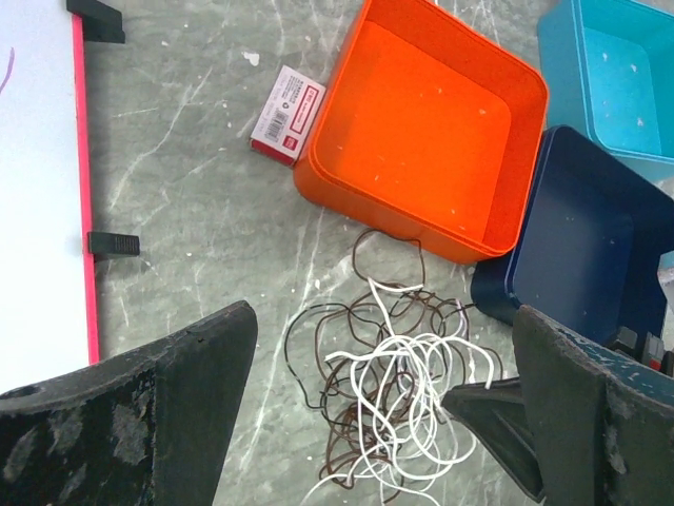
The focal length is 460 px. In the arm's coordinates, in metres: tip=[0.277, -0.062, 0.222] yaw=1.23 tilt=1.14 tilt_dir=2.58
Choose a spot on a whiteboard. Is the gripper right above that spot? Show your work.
Whiteboard: at (22, 331)
Spot straight below the gripper: (273, 332)
Error right in the image ≈ -0.139 m
Error up in the image ≈ -0.005 m
Image right, in the arm's axes = (cos(yaw), sin(yaw)) = (cos(1.23), sin(1.23)) = (0.334, 0.942)
Image up, in the arm's axes = (-sin(yaw), cos(yaw)) = (-0.942, 0.334)
Move = error right × image right + error up × image up = -0.139 × (0.334, 0.942) + (-0.005) × (-0.942, 0.334) = (-0.042, -0.133) m
New position = tip + move = (0.277, -0.062) + (-0.042, -0.133) = (0.235, -0.195) m
Length of the move = √((-0.042)² + (-0.133)²) = 0.139 m
Lined up (within 0.02 m)? 0.139 ≥ 0.02, so no
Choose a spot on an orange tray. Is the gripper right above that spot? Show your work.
Orange tray: at (416, 162)
Spot straight below the gripper: (273, 332)
Error right in the image ≈ 0.116 m
Error up in the image ≈ 0.154 m
Image right, in the arm's axes = (cos(yaw), sin(yaw)) = (cos(1.23), sin(1.23)) = (0.334, 0.942)
Image up, in the arm's axes = (-sin(yaw), cos(yaw)) = (-0.942, 0.334)
Move = error right × image right + error up × image up = 0.116 × (0.334, 0.942) + 0.154 × (-0.942, 0.334) = (-0.106, 0.161) m
New position = tip + move = (0.277, -0.062) + (-0.106, 0.161) = (0.171, 0.099) m
Length of the move = √((-0.106)² + 0.161²) = 0.193 m
Lined up (within 0.02 m)? 0.193 ≥ 0.02, so no
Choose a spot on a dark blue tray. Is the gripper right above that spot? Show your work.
Dark blue tray: at (577, 271)
Spot straight below the gripper: (273, 332)
Error right in the image ≈ 0.306 m
Error up in the image ≈ 0.069 m
Image right, in the arm's axes = (cos(yaw), sin(yaw)) = (cos(1.23), sin(1.23)) = (0.334, 0.942)
Image up, in the arm's axes = (-sin(yaw), cos(yaw)) = (-0.942, 0.334)
Move = error right × image right + error up × image up = 0.306 × (0.334, 0.942) + 0.069 × (-0.942, 0.334) = (0.037, 0.311) m
New position = tip + move = (0.277, -0.062) + (0.037, 0.311) = (0.314, 0.249) m
Length of the move = √(0.037² + 0.311²) = 0.313 m
Lined up (within 0.02 m)? 0.313 ≥ 0.02, so no
